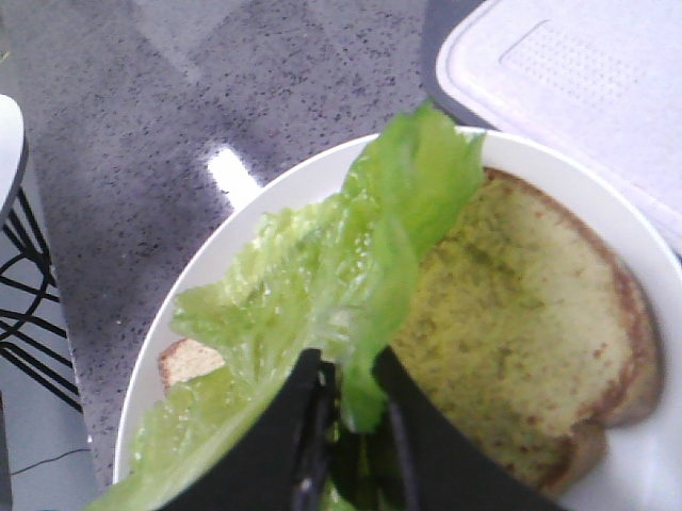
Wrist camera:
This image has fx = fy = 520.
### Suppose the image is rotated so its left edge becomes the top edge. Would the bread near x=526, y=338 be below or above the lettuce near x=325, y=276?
Below.

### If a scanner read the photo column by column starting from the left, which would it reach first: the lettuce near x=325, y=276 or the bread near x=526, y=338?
The lettuce.

